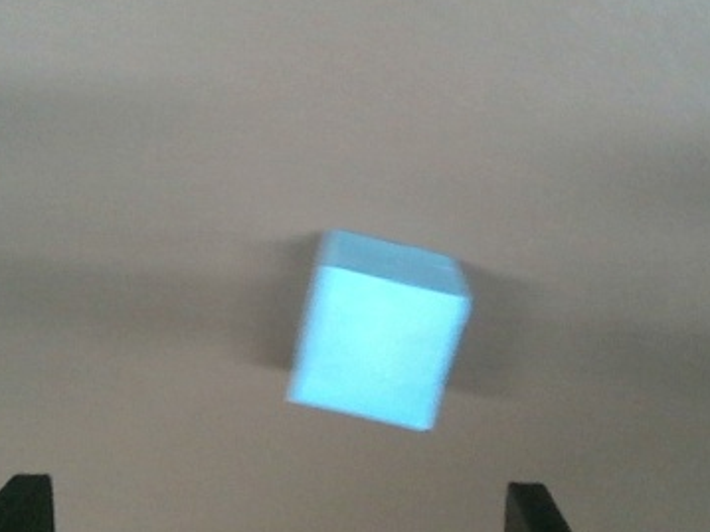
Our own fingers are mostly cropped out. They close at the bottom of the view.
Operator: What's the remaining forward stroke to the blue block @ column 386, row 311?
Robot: 13.2 cm in the pointing direction.
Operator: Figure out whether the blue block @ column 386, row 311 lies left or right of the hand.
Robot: I'm going with right.
